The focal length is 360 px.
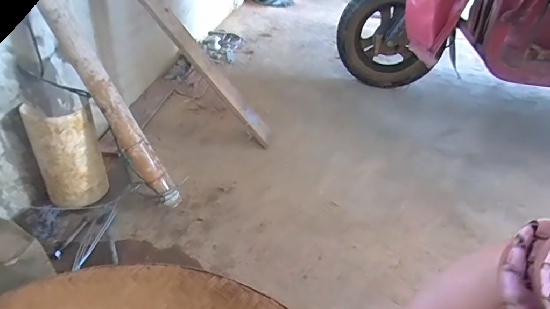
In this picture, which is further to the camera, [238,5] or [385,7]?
[238,5]

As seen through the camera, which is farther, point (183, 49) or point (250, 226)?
point (183, 49)

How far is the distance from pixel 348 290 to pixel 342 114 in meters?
0.787

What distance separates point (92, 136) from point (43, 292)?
494 mm

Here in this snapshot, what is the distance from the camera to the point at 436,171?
1293 millimetres

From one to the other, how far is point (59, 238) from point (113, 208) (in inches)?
5.75

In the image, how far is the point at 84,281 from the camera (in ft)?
1.990

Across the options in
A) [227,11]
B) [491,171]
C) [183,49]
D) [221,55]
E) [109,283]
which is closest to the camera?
[109,283]

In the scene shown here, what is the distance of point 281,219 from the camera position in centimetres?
105.8

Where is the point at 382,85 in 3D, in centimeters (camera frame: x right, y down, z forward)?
(51.6, -33.1, 173.6)

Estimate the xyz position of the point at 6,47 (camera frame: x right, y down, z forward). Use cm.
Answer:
(-63.5, -25.3, 86.0)

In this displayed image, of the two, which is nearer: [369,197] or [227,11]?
[369,197]

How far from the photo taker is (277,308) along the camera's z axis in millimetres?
589

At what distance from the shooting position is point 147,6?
110.0cm

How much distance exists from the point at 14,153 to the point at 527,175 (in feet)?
5.611

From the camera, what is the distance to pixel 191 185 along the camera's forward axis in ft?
3.694

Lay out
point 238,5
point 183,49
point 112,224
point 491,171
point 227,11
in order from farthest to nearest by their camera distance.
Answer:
point 238,5 → point 227,11 → point 491,171 → point 183,49 → point 112,224

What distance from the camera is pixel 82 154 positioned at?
95.7 centimetres

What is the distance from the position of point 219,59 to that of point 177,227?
1.101 m

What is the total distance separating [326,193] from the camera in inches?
45.44

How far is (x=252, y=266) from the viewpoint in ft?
3.004

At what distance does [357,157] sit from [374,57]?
0.678 meters

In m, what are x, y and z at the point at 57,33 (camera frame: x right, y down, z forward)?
(-0.514, -0.285, 0.857)
